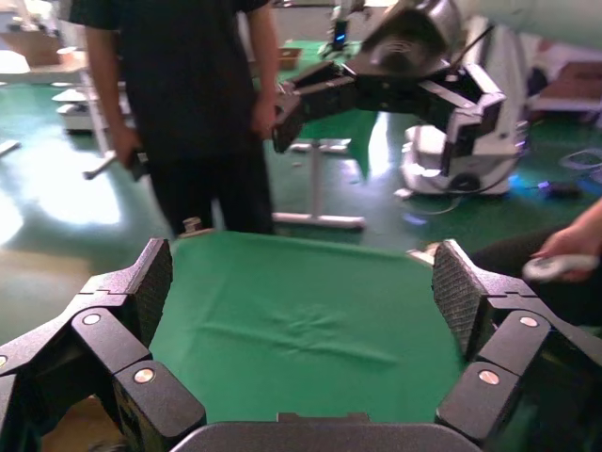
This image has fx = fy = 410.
| distance from camera to point x=18, y=174 | 285 centimeters |
| depth at point x=100, y=56 | 92 centimeters |
| lens-to-point x=22, y=185 distance | 271 centimeters |
| lens-to-point x=7, y=169 distance | 292 centimeters |
